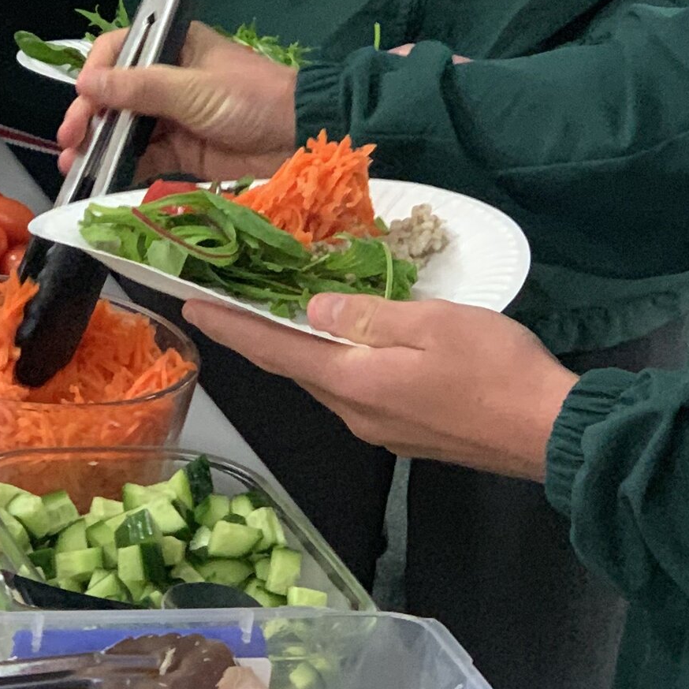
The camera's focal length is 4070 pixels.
How much distance separates the camera from point <83, 293>? Report lengths in feet. Round it.
6 ft
How far from the camera would you say point <3, 389> is? Report lengths in feet. Round it.
6 ft
Please report the distance between the lens and the black tongs seen at <104, 172>. Report lengths in feet. Round it.
7 ft
Work out how far the plate with salad seen at <301, 240> is from the camera's viewpoint. Report lengths in feet. Round it.
6 ft
